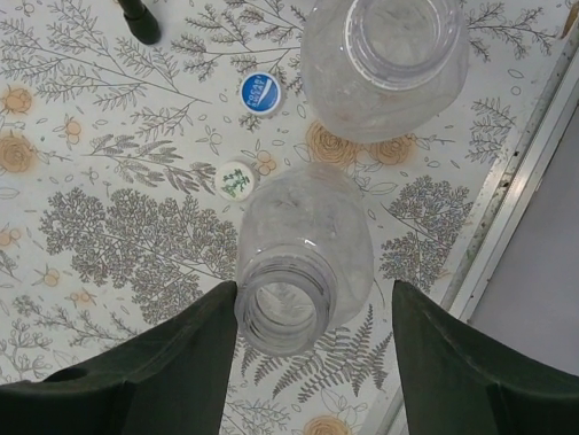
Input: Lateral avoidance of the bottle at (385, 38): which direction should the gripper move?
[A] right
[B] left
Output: B
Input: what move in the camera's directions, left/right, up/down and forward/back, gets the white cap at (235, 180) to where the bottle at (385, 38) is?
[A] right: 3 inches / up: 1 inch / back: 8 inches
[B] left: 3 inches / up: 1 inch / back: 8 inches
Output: A
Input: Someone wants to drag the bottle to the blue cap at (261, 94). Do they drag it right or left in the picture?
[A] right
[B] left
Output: B
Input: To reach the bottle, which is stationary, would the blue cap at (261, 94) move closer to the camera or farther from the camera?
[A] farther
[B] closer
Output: B
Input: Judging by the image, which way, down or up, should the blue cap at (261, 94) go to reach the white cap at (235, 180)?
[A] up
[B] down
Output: B
